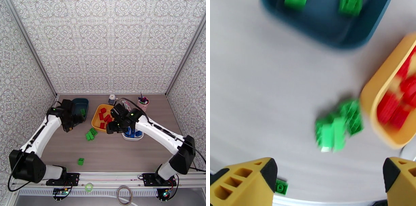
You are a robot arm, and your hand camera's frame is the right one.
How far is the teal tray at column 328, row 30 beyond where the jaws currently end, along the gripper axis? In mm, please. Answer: Roughly 184 mm
